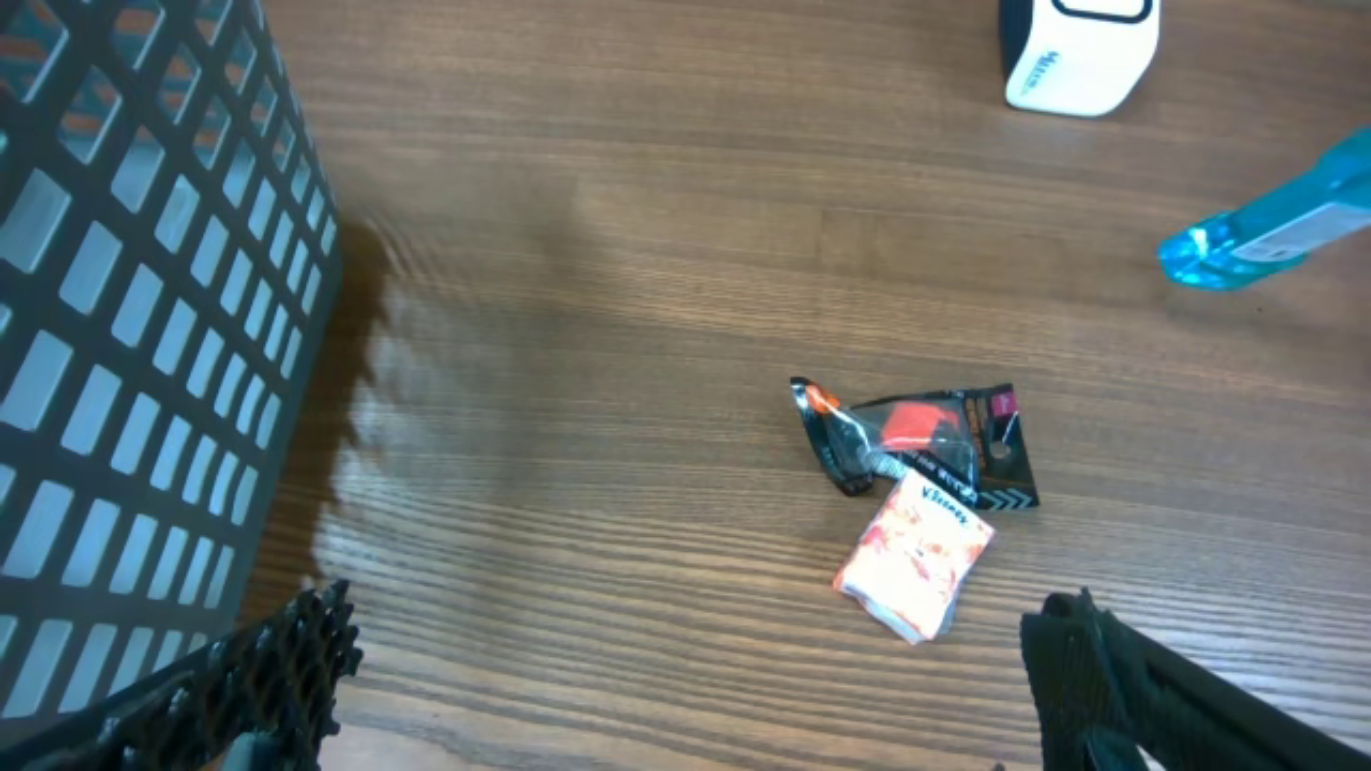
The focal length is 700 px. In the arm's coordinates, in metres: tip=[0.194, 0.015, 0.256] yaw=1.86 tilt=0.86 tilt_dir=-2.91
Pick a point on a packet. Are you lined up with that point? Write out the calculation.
Packet: at (945, 435)
Going straight down, the gripper lands at: (646, 670)
Error right in the picture ≈ 0.160 m
Error up in the picture ≈ 0.121 m
Picture right, in the arm's axes = (cos(yaw), sin(yaw)) = (cos(1.86), sin(1.86)) = (-0.285, 0.958)
Picture up, in the arm's axes = (-sin(yaw), cos(yaw)) = (-0.958, -0.285)
Move = error right * picture right + error up * picture up = 0.160 * (-0.285, 0.958) + 0.121 * (-0.958, -0.285) = (-0.162, 0.119) m
Goal = tip + move = (0.194, 0.015) + (-0.162, 0.119) = (0.032, 0.134) m
Distance to move = sqrt((-0.162)^2 + 0.119^2) = 0.201 m
Lined up (within 0.02 m)? 0.201 >= 0.02, so no
